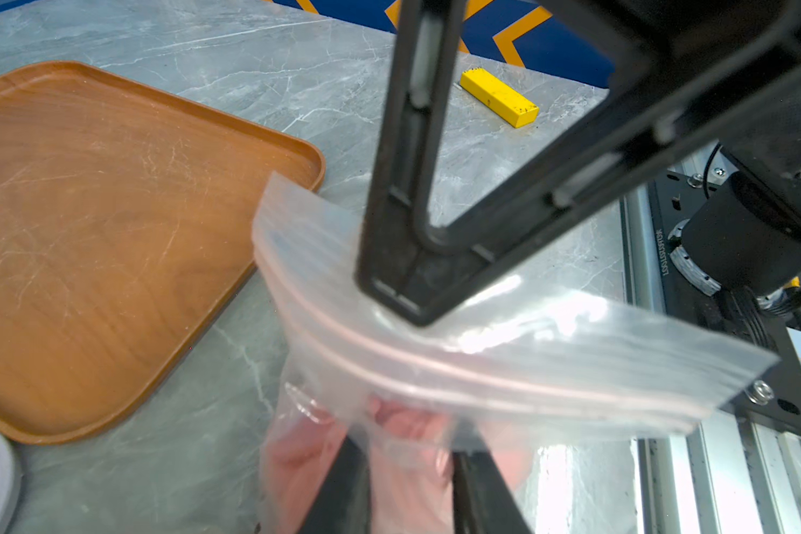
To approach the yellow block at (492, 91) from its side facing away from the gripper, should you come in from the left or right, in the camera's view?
right
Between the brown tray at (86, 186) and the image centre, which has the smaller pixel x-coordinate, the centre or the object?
the object
